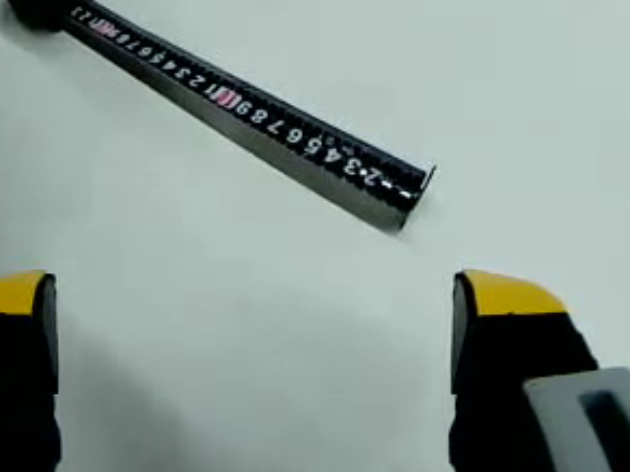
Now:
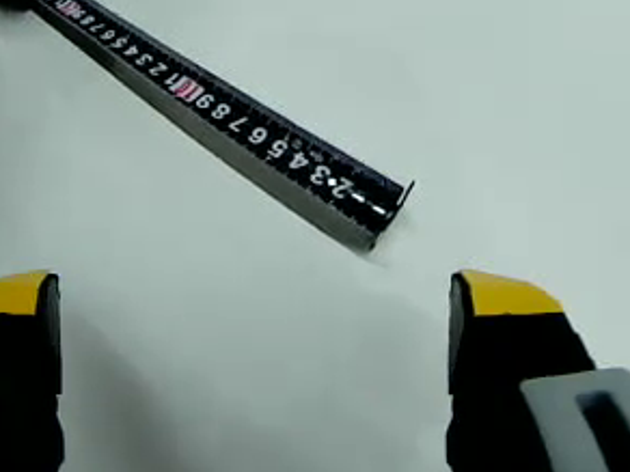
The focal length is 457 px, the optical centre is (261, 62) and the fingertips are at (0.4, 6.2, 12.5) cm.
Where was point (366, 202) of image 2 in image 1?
[394, 188]
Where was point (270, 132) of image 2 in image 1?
[305, 132]
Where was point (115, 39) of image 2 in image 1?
[152, 55]
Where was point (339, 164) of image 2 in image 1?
[368, 156]
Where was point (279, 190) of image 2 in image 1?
[317, 183]
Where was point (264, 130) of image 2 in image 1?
[299, 130]
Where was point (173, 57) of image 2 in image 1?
[210, 69]
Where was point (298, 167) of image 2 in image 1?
[333, 160]
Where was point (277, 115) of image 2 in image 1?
[310, 116]
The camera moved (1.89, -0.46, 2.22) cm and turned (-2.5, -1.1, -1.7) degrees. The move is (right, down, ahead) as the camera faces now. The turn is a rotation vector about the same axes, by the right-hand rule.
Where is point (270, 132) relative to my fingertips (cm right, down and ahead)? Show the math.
In image 1: (305, 132)
Lens distortion: small
With the camera's turn undone = (305, 132) rotated by (2.5, 1.1, 1.7) degrees = (312, 113)
Disparity in x = 312 - 270 = 42 px
Pixels from centre = 312 - 261 = 51 px
Depth = (focal length × move right - pixels from centre × move ahead) / disparity = (457 × 1.89 - 51 × 2.22) / 42 = (863.73 - 113.22) / 42 = 750.51 / 42 = 17.9 cm
Right of the camera = (x - centre x) × depth / focal length = (270 - 261) × 17.9 / 457 = 0.4 cm
Down from the camera = (y - centre y) × depth / focal length = (132 - 62) × 17.9 / 457 = 2.7 cm
Offset = (right, down, depth) - fingertips = (0.4, 2.7, 17.9) - (0.4, 6.2, 12.5) = (0.0, -3.5, 5.4) cm
Between the fingers? no
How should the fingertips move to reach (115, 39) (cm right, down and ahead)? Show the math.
In image 1: (152, 55)
Lens distortion: small
With the camera's turn undone = (152, 55) rotated by (2.5, 1.1, 1.7) degrees = (162, 32)
Disparity in x = 162 - 115 = 47 px
Pixels from centre = 162 - 261 = -99 px
Depth = (focal length × move right - pixels from centre × move ahead) / disparity = (457 × 1.89 - (-99) × 2.22) / 47 = (863.73 - (-219.78)) / 47 = 1083.51 / 47 = 23.1 cm
Right of the camera ≈ -7.6 cm
Down from the camera ≈ -1.2 cm
Offset = (right, down, depth) - fingertips = (-7.6, -1.2, 23.1) - (0.4, 6.2, 12.5) = (-8.0, -7.4, 10.6) cm
Between the fingers? no
